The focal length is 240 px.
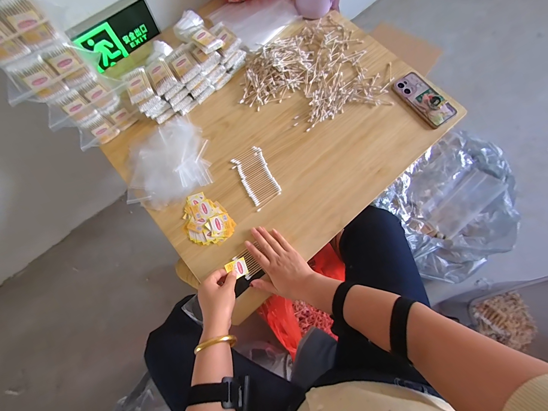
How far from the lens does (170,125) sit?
2.050 ft

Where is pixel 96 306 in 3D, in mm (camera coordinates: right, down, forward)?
(-744, 423, 1019)

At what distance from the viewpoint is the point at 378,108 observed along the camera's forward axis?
0.633 m

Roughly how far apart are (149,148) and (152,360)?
48.7cm

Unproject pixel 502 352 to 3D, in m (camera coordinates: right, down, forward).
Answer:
(0.235, 0.151, 0.250)

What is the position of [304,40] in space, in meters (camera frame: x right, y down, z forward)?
(0.088, -0.475, 0.699)

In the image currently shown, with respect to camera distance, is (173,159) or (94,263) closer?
(173,159)

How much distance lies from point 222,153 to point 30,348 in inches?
43.96

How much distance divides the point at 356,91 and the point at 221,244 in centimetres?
52.7

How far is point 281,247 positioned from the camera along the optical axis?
530 millimetres

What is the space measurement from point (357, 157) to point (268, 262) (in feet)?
1.102

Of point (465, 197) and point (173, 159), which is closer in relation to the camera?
point (173, 159)

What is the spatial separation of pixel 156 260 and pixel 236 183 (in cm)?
70.5

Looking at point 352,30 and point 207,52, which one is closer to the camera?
point 207,52

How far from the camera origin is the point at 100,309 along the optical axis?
1.022 meters

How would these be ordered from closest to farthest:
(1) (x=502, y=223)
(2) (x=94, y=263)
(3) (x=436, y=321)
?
(3) (x=436, y=321) < (1) (x=502, y=223) < (2) (x=94, y=263)

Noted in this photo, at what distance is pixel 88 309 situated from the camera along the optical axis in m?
1.013

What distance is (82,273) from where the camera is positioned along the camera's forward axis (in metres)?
1.025

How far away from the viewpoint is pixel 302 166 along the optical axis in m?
0.586

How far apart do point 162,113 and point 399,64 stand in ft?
2.183

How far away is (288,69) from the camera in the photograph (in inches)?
25.50

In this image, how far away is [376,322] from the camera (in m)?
0.366

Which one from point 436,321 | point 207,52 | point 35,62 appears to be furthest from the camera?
point 207,52
